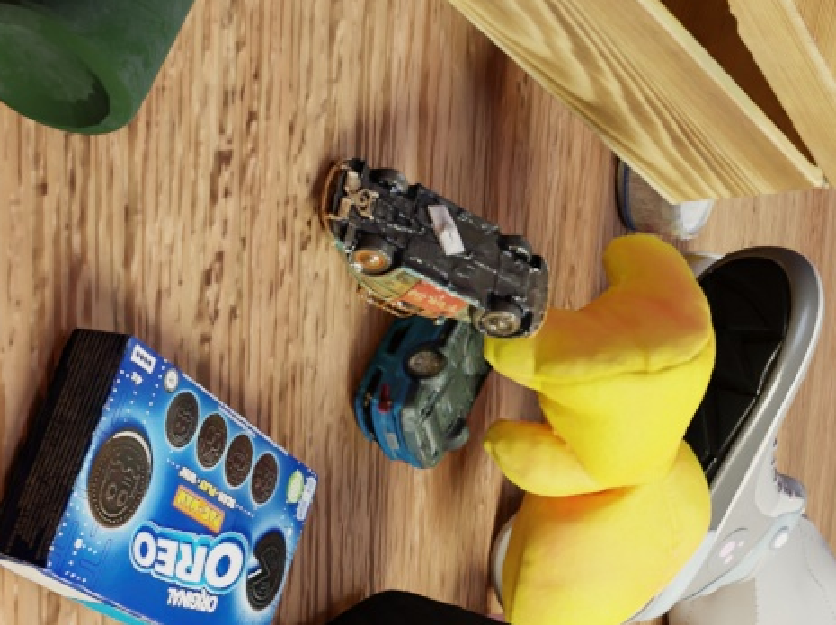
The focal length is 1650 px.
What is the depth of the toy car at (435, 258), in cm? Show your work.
Endpoints: (321, 201), (543, 320)
Physical size ≈ 10.8 cm
Size in the image = √((543 - 321)² + (320 - 201)²) = 252 px
Distance = focal length × physical size / size in the image = 1650 × 10.8 / 252 = 70.7 cm
